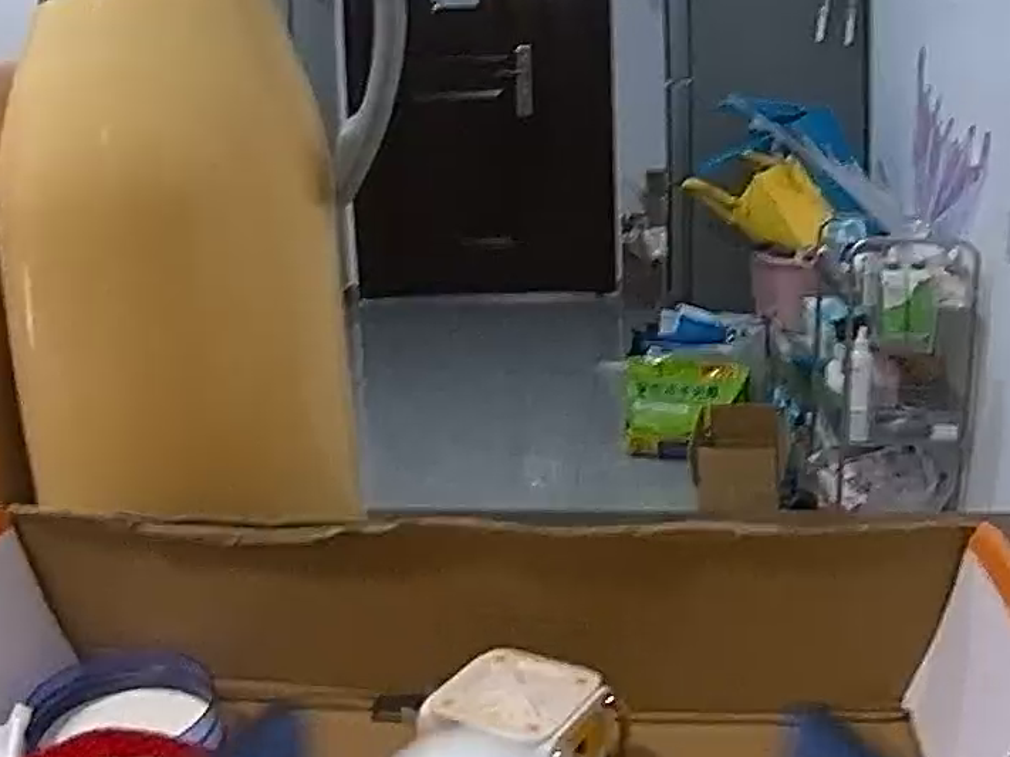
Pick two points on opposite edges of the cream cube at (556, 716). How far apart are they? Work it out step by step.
Real size ≈ 5.4 cm
Endpoints: (443, 683), (624, 736)
Apparent size = √((624 - 443)² + (736 - 683)²) = 189 px
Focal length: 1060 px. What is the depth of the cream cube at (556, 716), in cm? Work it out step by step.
Distance from the camera = focal length × real size / apparent size = 1060 × 5.4 / 189 = 30.3 cm
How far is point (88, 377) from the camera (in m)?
0.364
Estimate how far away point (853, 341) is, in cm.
190.0
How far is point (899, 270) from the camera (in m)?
1.739
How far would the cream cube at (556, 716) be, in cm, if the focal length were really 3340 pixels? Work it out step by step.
Distance from the camera = focal length × real size / apparent size = 3340 × 5.4 / 189 = 95.4 cm
